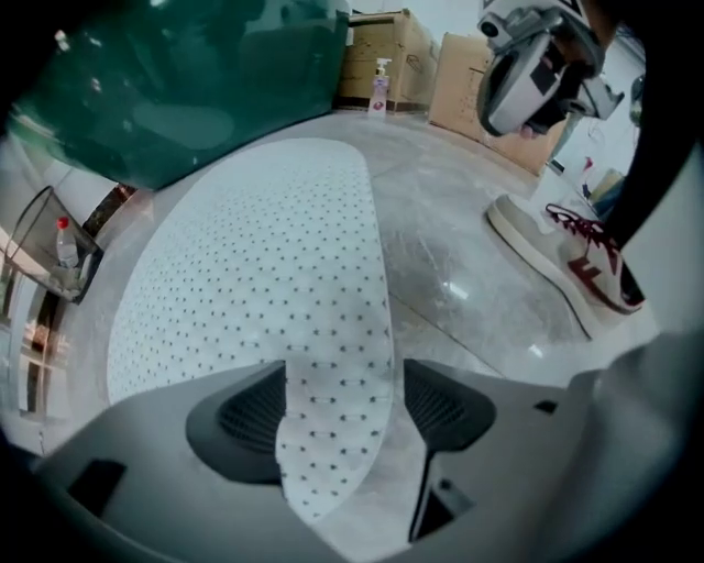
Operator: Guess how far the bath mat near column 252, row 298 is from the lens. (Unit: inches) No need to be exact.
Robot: 5
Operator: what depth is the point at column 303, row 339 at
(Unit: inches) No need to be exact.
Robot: 5
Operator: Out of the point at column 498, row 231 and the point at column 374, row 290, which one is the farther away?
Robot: point at column 498, row 231
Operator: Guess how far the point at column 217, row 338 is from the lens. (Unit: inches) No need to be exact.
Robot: 4
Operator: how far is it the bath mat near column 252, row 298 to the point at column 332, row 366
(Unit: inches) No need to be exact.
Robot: 3
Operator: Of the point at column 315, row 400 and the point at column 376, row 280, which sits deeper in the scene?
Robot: point at column 376, row 280
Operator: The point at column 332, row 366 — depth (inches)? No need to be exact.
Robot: 4
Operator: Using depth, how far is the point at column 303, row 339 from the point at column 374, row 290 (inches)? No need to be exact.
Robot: 3
